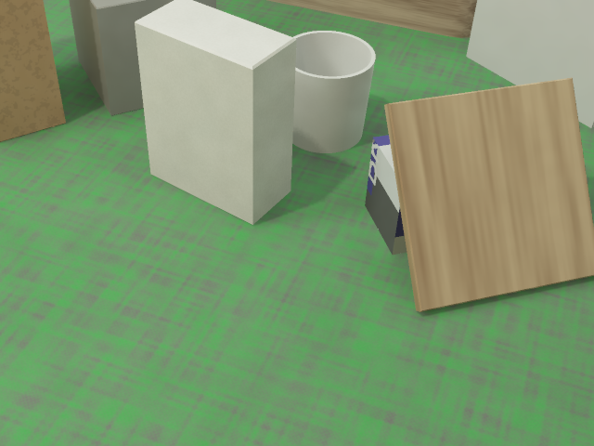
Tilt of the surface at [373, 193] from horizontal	90 degrees
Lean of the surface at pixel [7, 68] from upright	0 degrees
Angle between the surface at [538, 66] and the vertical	0 degrees
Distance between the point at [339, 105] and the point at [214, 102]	7.0 cm
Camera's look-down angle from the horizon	42 degrees
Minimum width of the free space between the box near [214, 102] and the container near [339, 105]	2.7 cm
